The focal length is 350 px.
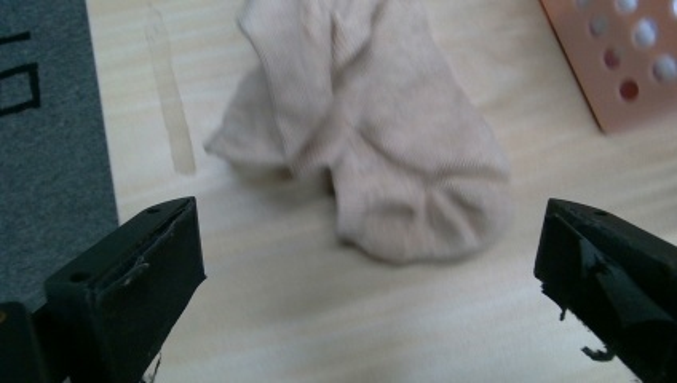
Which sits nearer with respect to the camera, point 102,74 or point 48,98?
point 102,74

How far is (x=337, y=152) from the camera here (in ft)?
0.50

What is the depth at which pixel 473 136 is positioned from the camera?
0.16 m

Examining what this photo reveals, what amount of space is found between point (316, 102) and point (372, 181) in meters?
0.04

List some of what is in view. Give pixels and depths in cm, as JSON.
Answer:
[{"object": "beige sock", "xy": [376, 152], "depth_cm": 15.6}]

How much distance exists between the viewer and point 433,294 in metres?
0.14

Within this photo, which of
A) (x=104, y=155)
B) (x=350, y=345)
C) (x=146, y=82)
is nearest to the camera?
(x=350, y=345)

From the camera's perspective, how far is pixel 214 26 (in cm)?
16.7

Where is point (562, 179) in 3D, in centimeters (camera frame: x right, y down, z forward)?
(10.1, -0.6, 15.5)

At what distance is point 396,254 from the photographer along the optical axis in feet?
0.48

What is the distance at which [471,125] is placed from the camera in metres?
0.16

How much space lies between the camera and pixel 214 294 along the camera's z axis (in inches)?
5.64

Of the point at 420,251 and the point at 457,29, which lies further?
the point at 457,29

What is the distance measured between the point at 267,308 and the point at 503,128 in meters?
0.13

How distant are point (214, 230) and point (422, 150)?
3.83 inches

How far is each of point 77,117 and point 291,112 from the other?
2.993 feet

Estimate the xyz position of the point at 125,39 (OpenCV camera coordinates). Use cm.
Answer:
(-10.2, -7.3, 16.5)

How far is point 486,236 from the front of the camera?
14.7cm
